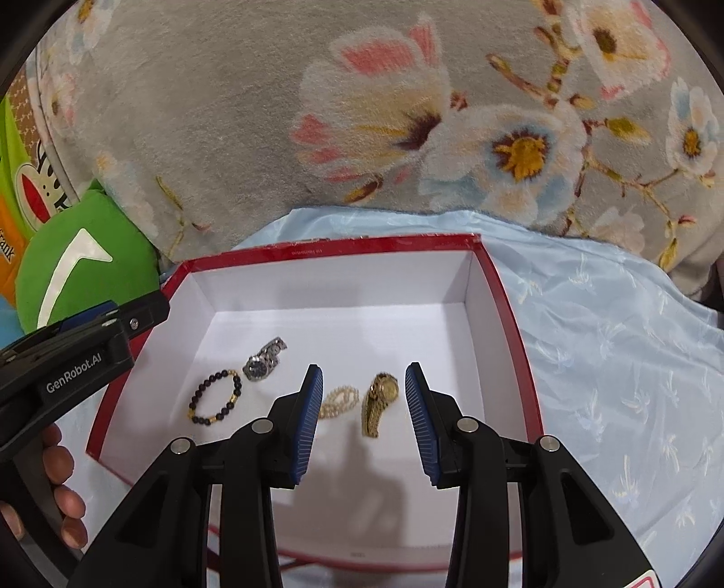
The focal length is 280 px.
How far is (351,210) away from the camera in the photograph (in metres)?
0.345

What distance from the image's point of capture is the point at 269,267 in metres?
0.280

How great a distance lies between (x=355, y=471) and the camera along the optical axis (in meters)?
0.194

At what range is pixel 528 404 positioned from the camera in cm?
13.3

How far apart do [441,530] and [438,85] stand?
38.4 centimetres

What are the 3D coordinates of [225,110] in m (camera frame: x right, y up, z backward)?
(-0.157, 0.221, -0.234)

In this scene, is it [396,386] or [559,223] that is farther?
[559,223]

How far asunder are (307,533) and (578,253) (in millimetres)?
410

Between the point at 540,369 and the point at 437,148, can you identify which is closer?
the point at 540,369

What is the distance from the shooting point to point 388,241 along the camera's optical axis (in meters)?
0.248

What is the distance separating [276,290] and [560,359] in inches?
12.56

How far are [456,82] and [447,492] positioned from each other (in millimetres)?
362

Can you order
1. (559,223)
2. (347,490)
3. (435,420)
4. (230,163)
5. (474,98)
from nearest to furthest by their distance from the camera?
(435,420), (347,490), (474,98), (230,163), (559,223)

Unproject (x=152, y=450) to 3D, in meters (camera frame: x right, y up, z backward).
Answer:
(-0.219, -0.151, -0.199)

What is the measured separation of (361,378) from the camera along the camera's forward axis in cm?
25.3

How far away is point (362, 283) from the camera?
28.6cm

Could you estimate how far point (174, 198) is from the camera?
331 mm
